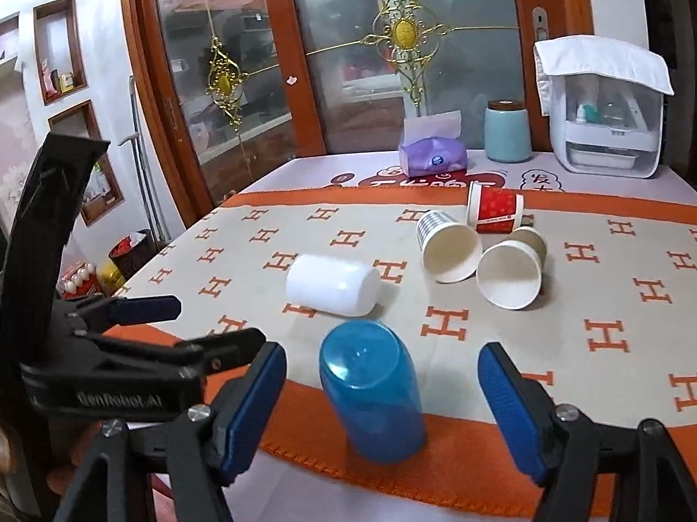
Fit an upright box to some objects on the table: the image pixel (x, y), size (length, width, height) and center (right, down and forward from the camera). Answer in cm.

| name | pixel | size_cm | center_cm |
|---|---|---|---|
| blue plastic cup | [367, 374] | [6.2, 5.3, 10.0] | [1.9, 10.0, 21.2] |

